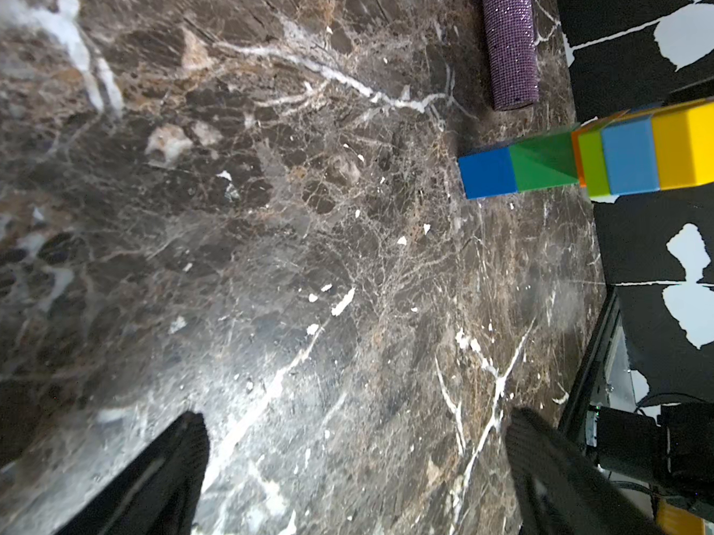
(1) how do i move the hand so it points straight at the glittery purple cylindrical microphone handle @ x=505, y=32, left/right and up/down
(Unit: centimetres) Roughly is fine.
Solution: Slide 13 centimetres right and 8 centimetres up.
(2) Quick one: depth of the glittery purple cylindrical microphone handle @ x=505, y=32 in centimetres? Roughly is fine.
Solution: Roughly 31 centimetres.
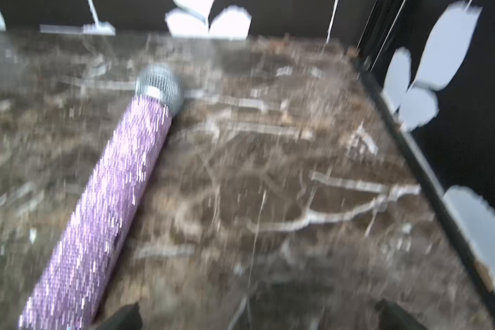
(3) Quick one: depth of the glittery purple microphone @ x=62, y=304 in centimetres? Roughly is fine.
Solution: Roughly 14 centimetres.
